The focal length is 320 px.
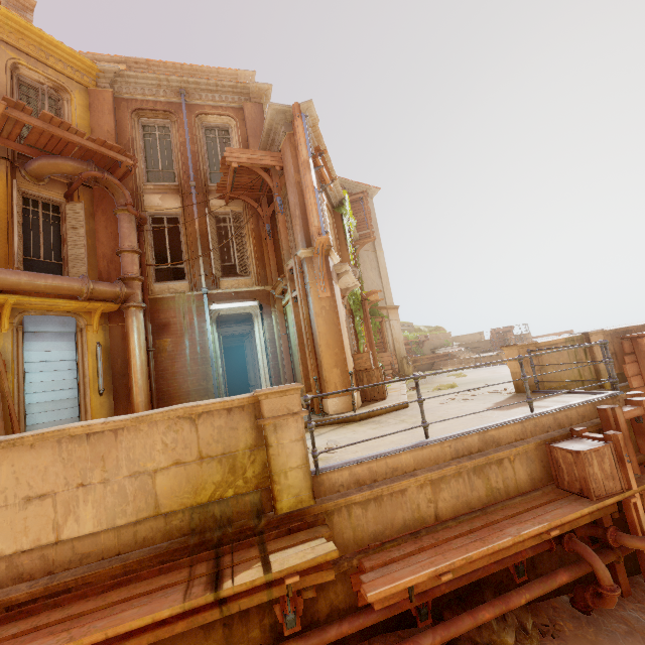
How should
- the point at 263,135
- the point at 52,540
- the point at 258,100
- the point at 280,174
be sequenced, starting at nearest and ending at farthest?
the point at 52,540
the point at 263,135
the point at 280,174
the point at 258,100

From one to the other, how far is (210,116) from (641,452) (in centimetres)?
1621

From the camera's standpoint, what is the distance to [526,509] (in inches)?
175

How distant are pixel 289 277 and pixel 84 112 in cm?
951

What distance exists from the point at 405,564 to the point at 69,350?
10.4 m

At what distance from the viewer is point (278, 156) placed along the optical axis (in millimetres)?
10461

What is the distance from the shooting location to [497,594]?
4.36 m

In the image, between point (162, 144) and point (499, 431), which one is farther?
point (162, 144)

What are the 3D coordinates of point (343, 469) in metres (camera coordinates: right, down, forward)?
(0.27, 1.94, 4.28)

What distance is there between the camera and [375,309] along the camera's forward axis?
20.0 meters

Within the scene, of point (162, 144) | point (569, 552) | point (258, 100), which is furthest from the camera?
point (258, 100)

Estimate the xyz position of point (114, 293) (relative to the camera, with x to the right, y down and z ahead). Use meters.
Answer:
(-6.21, -0.86, 9.62)

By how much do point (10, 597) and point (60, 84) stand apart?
1429cm

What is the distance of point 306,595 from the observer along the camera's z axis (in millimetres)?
3729

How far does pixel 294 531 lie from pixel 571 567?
389 centimetres

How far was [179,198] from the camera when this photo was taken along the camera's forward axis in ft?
39.4

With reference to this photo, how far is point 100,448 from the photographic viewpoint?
11.8 ft

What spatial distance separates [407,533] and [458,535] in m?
0.63

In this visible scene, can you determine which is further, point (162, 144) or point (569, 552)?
point (162, 144)

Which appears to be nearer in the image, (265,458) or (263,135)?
(265,458)

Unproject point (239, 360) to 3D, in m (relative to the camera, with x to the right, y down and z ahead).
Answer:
(-4.88, 2.22, 18.94)

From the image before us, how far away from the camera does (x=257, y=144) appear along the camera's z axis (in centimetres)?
1288

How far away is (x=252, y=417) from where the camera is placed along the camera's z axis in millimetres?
4098
